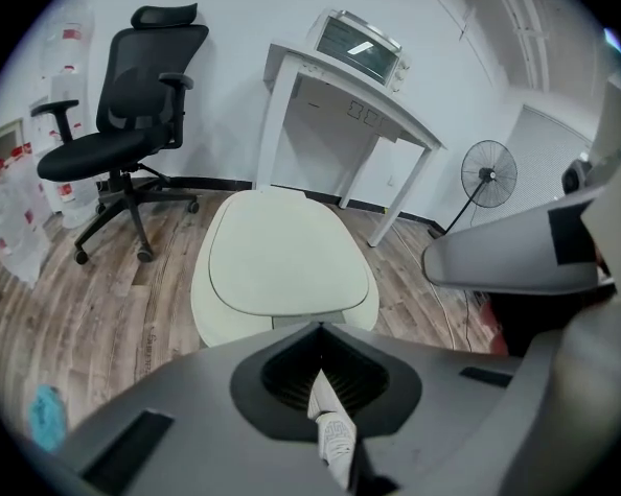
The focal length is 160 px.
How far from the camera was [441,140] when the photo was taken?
56.2cm

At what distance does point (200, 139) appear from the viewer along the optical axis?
78.0 centimetres

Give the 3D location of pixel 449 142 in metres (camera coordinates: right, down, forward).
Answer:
(1.537, -1.209, 1.222)

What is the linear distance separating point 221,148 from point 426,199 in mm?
2334

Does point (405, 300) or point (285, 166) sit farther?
point (285, 166)

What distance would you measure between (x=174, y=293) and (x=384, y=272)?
1044 mm

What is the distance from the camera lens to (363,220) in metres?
1.381

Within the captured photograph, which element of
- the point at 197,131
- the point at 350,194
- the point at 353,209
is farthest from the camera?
the point at 353,209

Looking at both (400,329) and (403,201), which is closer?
(400,329)

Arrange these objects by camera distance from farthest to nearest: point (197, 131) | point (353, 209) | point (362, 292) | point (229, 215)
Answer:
point (353, 209), point (197, 131), point (229, 215), point (362, 292)

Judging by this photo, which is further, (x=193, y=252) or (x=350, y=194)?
(x=350, y=194)

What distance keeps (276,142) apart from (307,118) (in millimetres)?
670

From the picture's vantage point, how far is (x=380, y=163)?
126.1cm

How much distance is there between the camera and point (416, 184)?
2.486ft

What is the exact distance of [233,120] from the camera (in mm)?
774

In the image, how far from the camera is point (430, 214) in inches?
80.79

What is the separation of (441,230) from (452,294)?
1.626 m

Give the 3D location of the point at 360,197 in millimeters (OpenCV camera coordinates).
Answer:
(486, -498, 1481)

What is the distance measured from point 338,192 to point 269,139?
39.72 inches

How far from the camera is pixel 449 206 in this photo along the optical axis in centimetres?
194.5

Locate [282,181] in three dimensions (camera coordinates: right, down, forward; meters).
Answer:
(-0.214, -0.511, 1.158)

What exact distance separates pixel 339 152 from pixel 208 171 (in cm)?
95.9

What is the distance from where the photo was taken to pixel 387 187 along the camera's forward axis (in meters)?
1.480
